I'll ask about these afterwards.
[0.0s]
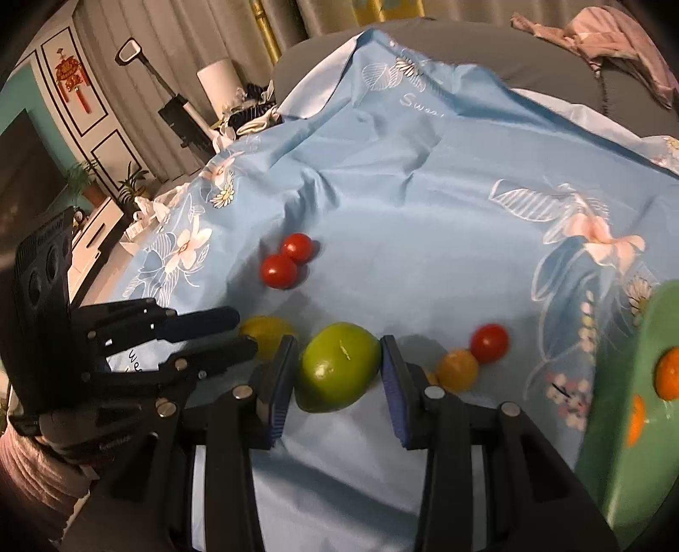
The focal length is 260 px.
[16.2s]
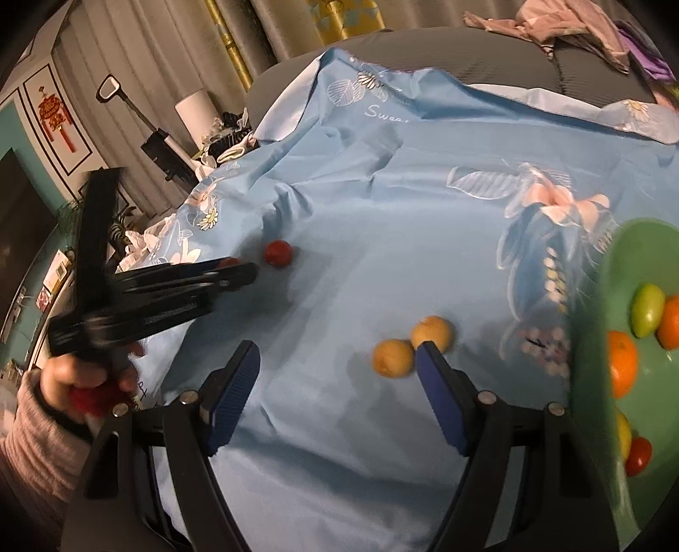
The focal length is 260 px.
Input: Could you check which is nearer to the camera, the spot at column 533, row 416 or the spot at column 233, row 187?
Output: spot at column 533, row 416
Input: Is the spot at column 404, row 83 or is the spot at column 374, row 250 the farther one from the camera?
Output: spot at column 404, row 83
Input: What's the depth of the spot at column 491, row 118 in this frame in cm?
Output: 35.7
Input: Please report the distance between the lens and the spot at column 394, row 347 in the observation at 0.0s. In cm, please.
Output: 10.5
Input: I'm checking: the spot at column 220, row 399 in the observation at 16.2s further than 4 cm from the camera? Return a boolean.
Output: True
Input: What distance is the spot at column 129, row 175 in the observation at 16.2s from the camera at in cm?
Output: 151.2
